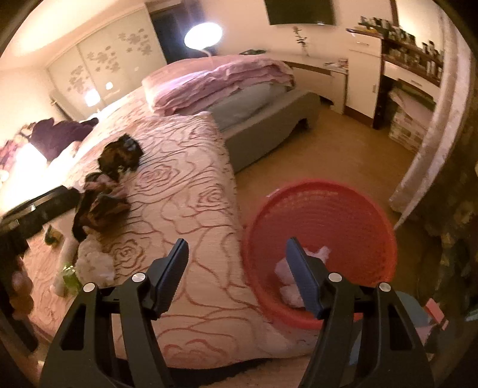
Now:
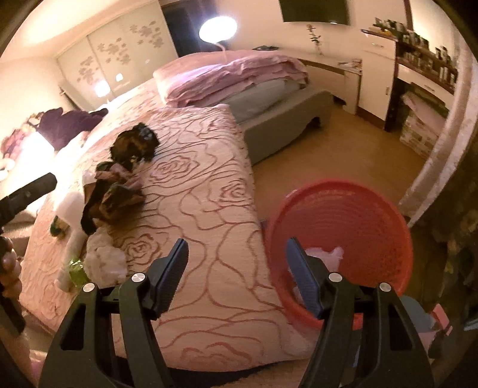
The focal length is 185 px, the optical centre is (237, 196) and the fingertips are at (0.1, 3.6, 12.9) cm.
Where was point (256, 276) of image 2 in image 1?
[229, 276]
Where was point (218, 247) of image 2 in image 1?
[195, 250]
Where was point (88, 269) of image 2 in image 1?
[79, 273]
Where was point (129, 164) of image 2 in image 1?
[115, 175]
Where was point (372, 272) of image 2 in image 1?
[359, 270]
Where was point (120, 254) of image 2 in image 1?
[108, 258]
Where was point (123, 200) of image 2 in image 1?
[109, 208]
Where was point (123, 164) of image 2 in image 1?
[109, 174]
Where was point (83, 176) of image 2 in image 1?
[73, 186]
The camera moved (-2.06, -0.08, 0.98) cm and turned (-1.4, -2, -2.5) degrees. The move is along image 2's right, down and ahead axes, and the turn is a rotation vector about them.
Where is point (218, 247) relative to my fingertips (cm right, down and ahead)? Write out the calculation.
Match in image 1: (195, 250)
Lens distortion: too large to triangulate
Depth by eye ≈ 17.1 cm
Right of the camera ≈ -1.8 cm
Down from the camera ≈ 4.9 cm
From the fingertips = (right, down, depth) - fingertips = (-1.8, 4.9, 17.1) - (0.1, 3.6, 12.9) = (-1.9, 1.3, 4.2) cm
Between the fingers? no
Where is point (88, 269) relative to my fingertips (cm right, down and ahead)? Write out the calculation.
Match in image 1: (79, 273)
Lens distortion: too large to triangulate
Depth by eye ≈ 13.0 cm
Right of the camera ≈ -15.1 cm
Down from the camera ≈ 7.4 cm
From the fingertips = (right, down, depth) - fingertips = (-15.1, 7.4, 13.0) - (0.1, 3.6, 12.9) = (-15.2, 3.8, 0.1) cm
Between the fingers? no
